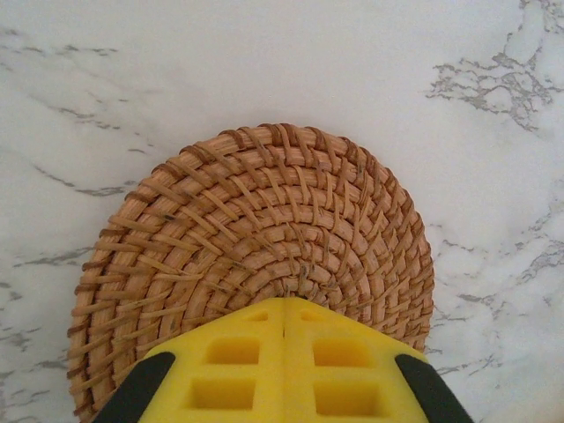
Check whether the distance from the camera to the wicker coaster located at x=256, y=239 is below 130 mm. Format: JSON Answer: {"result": true}
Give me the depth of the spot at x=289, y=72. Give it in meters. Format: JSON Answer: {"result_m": 0.092}
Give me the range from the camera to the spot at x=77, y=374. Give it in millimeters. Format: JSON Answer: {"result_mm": 76}
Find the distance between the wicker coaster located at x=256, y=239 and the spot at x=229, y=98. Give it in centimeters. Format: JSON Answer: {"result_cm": 3.6}
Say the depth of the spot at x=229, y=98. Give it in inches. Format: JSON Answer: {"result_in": 3.4}
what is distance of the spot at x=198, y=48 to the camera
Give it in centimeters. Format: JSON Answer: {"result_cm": 8.2}
